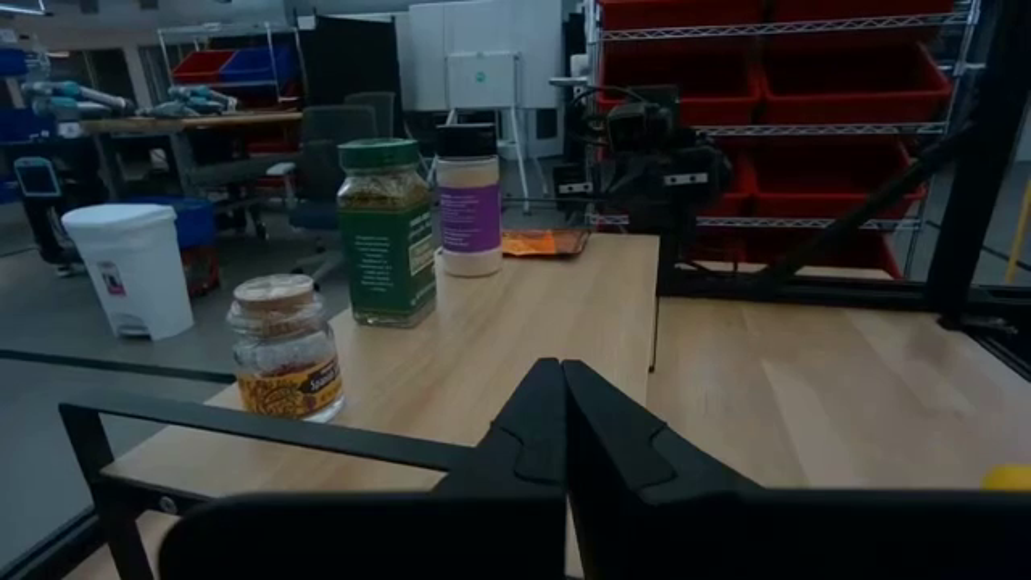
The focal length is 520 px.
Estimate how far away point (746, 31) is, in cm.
185.8
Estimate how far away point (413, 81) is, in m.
4.747
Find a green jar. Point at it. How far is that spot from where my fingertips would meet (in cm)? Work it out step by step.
Where the fingertips would meet: at (567, 387), depth ≈ 11.0 cm
Green jar: at (384, 192), depth ≈ 30.0 cm
Forward = object depth − fingertip depth = 30.0 − 11.0 = 19.0 cm
Right of the fingertips ≈ -8.8 cm
Down from the fingertips ≈ -7.9 cm
Distance = √(forward² + right² + down²) = √(19.0² + (-8.8)² + (-7.9)²) = 22.4 cm
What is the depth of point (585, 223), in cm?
62.5
